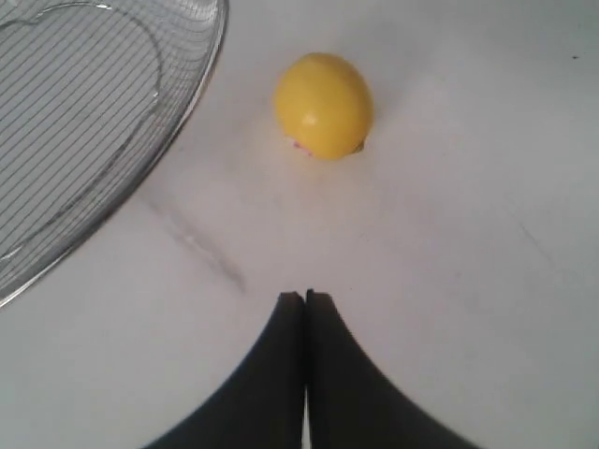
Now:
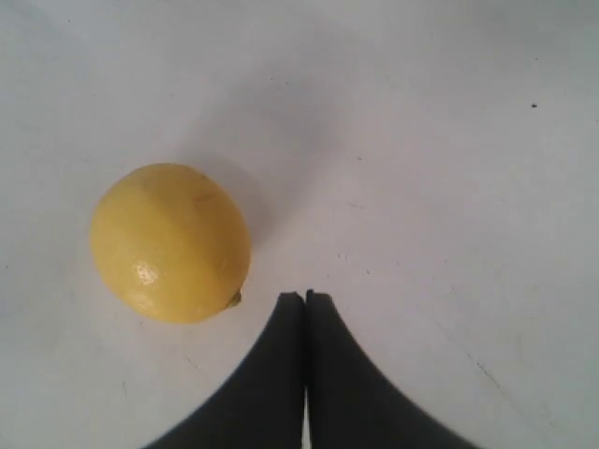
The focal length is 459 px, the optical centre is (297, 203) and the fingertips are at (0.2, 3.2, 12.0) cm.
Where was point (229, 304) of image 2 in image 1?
[356, 149]
